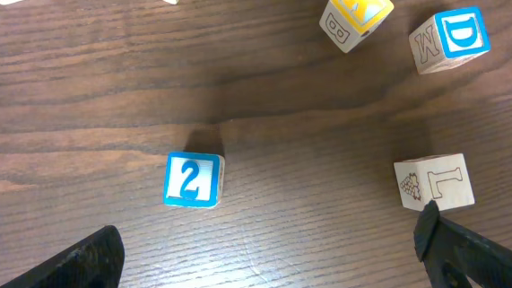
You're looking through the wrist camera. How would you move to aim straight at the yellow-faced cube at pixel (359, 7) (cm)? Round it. Jog 6 centimeters to the right and 7 centimeters up.
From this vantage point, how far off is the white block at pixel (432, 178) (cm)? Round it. Close to 17 centimeters.
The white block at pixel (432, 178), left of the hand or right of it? Going by the photo, right.
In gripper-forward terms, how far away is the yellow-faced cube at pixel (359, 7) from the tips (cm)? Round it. Something like 13 centimeters.
